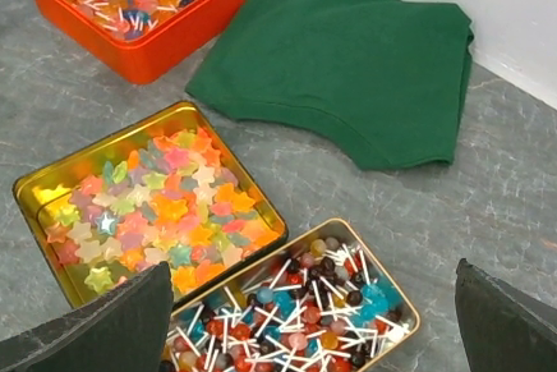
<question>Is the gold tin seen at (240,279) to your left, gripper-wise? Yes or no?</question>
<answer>yes</answer>
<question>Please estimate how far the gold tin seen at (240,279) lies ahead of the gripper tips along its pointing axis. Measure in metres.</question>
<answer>0.137 metres or so.</answer>
